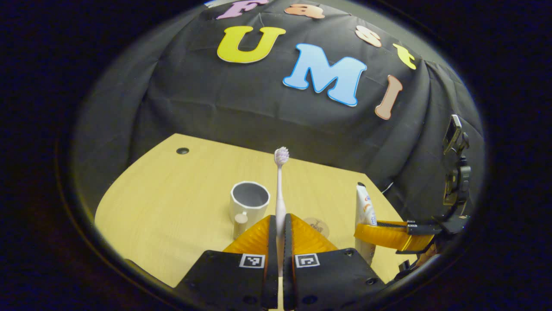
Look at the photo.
**Question:** What's the range from the camera to point [266, 56]?
**Answer:** 48.0 cm

**Question:** Depth comparison between point [270, 179] and point [283, 223]: which is farther?
**Answer:** Point [270, 179]

**Question:** Point [323, 101] is less than 50 cm from camera, true? (Y/N)
**Answer:** N

